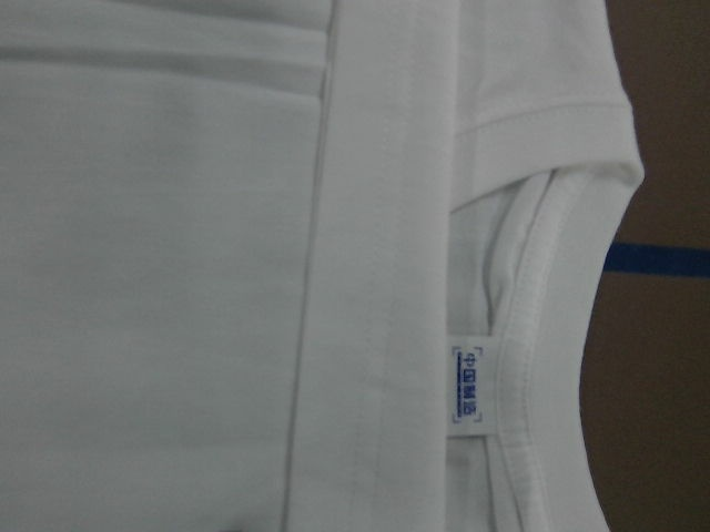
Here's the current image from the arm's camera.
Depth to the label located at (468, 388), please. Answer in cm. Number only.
15.5
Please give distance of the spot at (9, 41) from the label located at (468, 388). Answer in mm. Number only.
163
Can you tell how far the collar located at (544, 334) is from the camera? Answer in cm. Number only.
16.1
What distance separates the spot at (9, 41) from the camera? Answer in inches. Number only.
5.5
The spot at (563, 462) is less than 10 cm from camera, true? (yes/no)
No.
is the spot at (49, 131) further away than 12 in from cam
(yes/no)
No.
